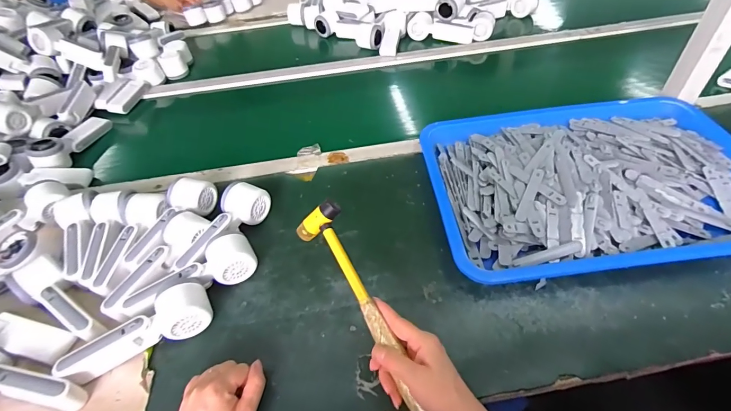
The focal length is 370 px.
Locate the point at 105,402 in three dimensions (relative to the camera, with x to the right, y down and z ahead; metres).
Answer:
(-0.299, 0.227, 0.425)

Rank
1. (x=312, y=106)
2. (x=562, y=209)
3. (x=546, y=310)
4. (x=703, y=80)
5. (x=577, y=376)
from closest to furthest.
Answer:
(x=577, y=376) < (x=546, y=310) < (x=562, y=209) < (x=703, y=80) < (x=312, y=106)

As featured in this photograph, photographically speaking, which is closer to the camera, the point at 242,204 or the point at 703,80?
the point at 242,204

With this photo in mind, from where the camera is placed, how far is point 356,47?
102.1 centimetres

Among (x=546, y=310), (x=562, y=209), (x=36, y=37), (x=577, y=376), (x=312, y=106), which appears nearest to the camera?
(x=577, y=376)

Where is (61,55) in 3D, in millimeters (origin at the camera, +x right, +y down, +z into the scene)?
(-695, -342, 846)

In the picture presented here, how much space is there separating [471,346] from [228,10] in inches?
49.49

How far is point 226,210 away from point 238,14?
3.156 feet

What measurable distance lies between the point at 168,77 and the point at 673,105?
1075 millimetres

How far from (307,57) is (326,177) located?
0.66 metres

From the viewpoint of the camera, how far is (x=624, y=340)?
42.4 centimetres

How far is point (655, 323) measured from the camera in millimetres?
434

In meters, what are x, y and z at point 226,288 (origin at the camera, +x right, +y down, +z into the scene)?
(-0.192, 0.115, 0.510)

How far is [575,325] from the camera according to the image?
442 mm

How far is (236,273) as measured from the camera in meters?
0.50

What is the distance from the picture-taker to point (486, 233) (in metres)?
0.51

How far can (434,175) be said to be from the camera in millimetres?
578

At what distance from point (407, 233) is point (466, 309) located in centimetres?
14.5

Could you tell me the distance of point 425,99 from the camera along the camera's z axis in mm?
1660

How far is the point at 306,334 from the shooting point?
0.46 metres

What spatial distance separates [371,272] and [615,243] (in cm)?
32.0

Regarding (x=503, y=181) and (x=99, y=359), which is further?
(x=503, y=181)
